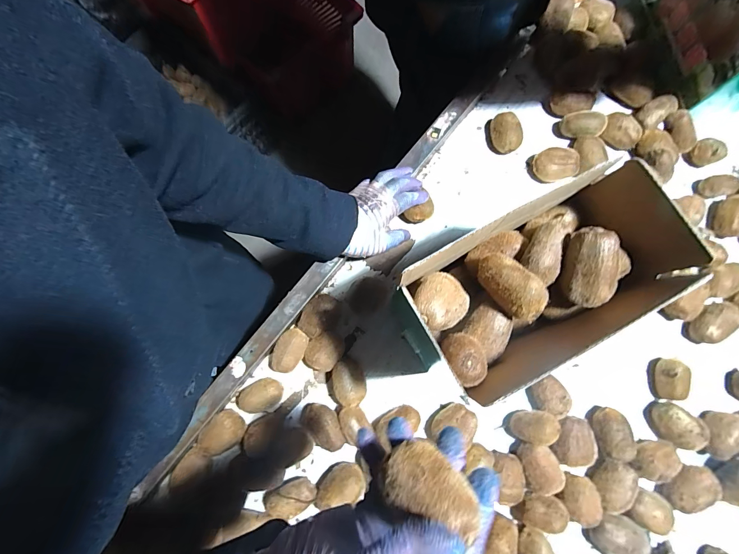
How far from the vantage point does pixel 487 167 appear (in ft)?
1.878

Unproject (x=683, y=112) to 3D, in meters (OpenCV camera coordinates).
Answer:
(0.480, -0.252, 0.516)

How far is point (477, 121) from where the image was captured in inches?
23.00

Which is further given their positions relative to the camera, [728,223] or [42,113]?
[728,223]

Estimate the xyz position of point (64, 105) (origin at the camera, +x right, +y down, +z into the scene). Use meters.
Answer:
(-0.156, -0.088, 0.182)

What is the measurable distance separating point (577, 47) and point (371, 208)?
0.467 meters

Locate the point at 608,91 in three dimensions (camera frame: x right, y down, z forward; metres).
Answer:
(0.408, -0.316, 0.579)

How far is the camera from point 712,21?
1.554 ft

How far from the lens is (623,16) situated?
57.9 cm

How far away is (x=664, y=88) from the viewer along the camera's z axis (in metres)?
0.548

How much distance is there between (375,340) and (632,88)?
0.581 meters

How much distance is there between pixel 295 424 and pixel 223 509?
0.131 metres

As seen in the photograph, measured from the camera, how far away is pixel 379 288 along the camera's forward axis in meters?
0.514

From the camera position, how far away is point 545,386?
470mm

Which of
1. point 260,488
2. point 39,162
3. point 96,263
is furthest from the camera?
point 260,488

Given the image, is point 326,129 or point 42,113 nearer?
point 42,113

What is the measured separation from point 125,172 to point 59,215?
5.1 cm

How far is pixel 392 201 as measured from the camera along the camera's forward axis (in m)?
0.483

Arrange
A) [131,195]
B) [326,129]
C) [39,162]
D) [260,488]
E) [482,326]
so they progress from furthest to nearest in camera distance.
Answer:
[326,129] → [260,488] → [482,326] → [131,195] → [39,162]

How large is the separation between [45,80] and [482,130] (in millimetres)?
560

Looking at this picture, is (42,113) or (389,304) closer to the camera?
(42,113)

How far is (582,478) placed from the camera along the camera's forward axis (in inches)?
17.88

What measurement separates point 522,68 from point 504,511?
68.7 cm
